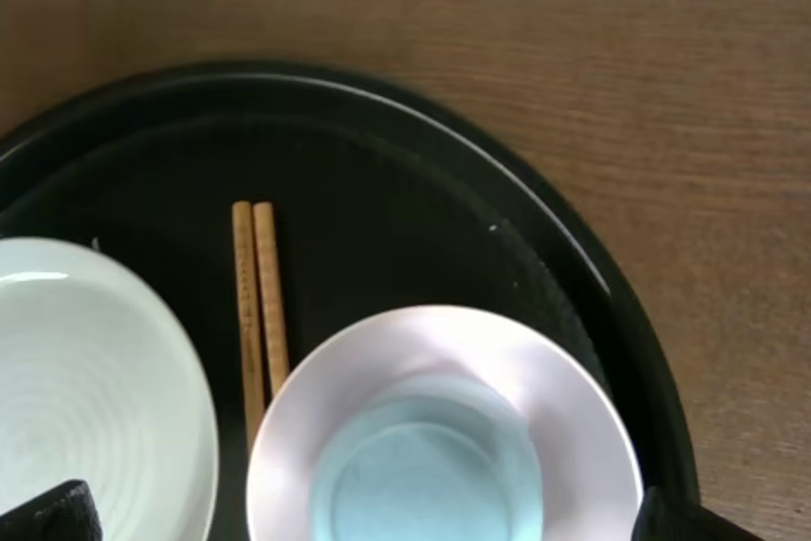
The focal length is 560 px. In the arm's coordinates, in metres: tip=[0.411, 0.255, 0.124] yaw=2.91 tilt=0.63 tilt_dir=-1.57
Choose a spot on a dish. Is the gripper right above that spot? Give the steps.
Dish: pixel (16, 385)
Spot straight below the gripper: (385, 483)
Offset right in the image ≈ -0.180 m
Offset up in the image ≈ 0.026 m
Image right, in the arm's axes = (cos(yaw), sin(yaw)) = (cos(2.91), sin(2.91)) = (-0.973, 0.230)
Image up, in the arm's axes = (-sin(yaw), cos(yaw)) = (-0.230, -0.973)
Move = offset right · image right + offset up · image up = -0.180 · (-0.973, 0.230) + 0.026 · (-0.230, -0.973) = (0.169, -0.067) m
Target = tip + move = (0.411, 0.255) + (0.169, -0.067) = (0.580, 0.188) m
Length of the move = √(0.169² + (-0.067)²) = 0.182 m
Lined up (within 0.02 m)? 0.182 ≥ 0.02, so no
